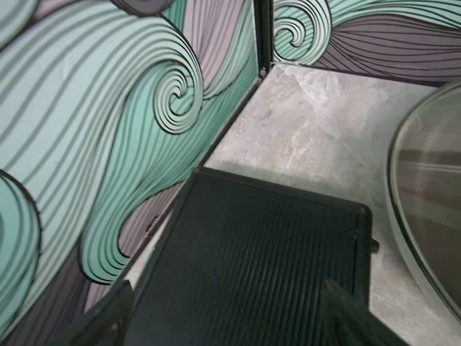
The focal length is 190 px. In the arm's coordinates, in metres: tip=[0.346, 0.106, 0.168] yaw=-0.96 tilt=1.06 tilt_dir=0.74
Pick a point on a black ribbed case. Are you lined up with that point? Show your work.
Black ribbed case: pixel (252, 239)
Where the gripper would land if lowered straight down: (253, 298)
Error right in the image ≈ 0.002 m
Error up in the image ≈ 0.052 m
Image right, in the arm's axes = (cos(yaw), sin(yaw)) = (cos(-0.96), sin(-0.96)) = (0.574, -0.819)
Image up, in the arm's axes = (-sin(yaw), cos(yaw)) = (0.819, 0.574)
Move = error right · image right + error up · image up = 0.002 · (0.574, -0.819) + 0.052 · (0.819, 0.574) = (0.044, 0.028) m
Target = tip + move = (0.346, 0.106) + (0.044, 0.028) = (0.390, 0.134) m
Length of the move = √(0.044² + 0.028²) = 0.052 m
Lined up (within 0.02 m)? 0.052 ≥ 0.02, so no
